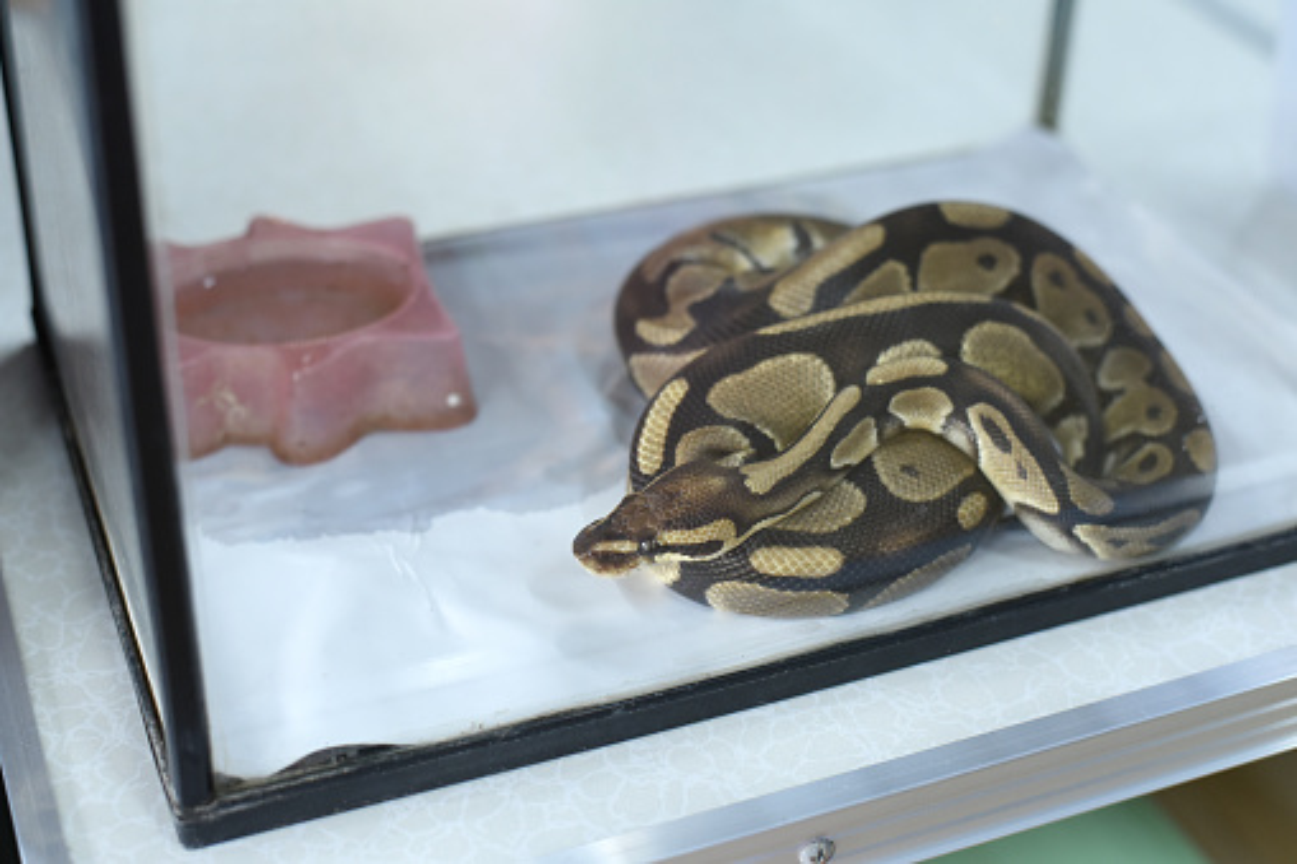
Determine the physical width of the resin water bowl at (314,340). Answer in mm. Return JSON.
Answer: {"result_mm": 110}
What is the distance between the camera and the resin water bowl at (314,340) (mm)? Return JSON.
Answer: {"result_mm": 930}
